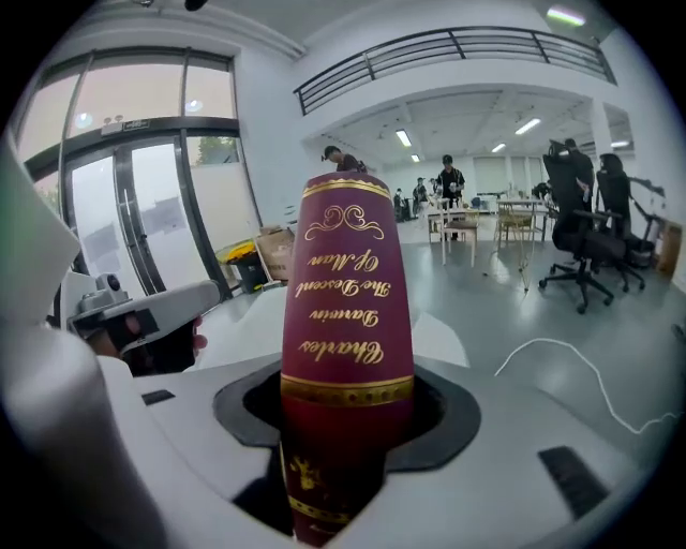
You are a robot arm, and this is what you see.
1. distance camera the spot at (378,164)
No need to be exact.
approx. 612 centimetres
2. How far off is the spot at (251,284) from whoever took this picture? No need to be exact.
approx. 210 centimetres
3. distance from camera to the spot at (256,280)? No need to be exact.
approx. 215 centimetres
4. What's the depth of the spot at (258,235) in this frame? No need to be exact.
approx. 254 centimetres
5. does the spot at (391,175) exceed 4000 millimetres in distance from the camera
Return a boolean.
true
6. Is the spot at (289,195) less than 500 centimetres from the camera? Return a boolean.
true
